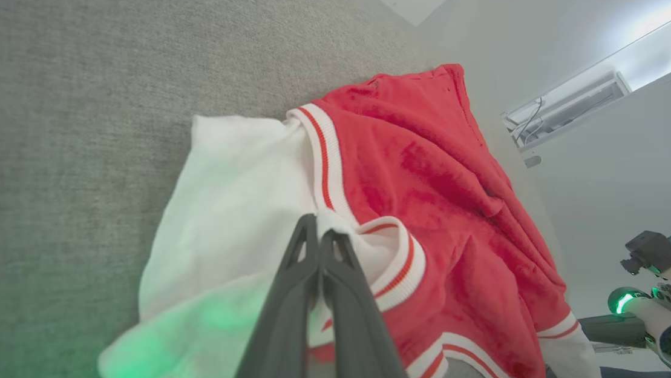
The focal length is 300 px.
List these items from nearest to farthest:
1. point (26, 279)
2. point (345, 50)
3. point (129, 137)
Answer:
point (26, 279) < point (129, 137) < point (345, 50)

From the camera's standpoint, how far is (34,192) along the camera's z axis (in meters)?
0.080

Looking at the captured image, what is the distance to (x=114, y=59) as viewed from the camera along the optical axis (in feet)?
0.351

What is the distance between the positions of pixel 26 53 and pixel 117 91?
2.9 centimetres

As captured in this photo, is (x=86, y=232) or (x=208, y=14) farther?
(x=208, y=14)

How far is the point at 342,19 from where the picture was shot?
0.244 metres

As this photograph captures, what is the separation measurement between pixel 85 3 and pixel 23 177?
77 mm

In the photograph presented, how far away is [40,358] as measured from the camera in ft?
0.236

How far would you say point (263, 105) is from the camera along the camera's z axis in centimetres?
14.7

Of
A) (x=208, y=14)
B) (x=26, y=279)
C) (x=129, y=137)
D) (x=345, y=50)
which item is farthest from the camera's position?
(x=345, y=50)

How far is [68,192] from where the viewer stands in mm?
85

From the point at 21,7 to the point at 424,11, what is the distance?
27.05 inches

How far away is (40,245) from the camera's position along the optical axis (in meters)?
0.078

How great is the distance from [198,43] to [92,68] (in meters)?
0.049

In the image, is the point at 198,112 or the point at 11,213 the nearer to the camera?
the point at 11,213

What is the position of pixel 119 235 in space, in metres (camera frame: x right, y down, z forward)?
(-0.068, 0.015, 0.091)

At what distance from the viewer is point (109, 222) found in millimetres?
90

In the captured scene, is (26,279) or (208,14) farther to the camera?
(208,14)

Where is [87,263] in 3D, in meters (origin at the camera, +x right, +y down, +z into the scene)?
(-0.073, 0.022, 0.084)

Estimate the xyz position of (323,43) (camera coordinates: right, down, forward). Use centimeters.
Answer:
(-0.9, -10.4, 20.7)

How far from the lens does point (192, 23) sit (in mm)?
137

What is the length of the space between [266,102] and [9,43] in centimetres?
9.6
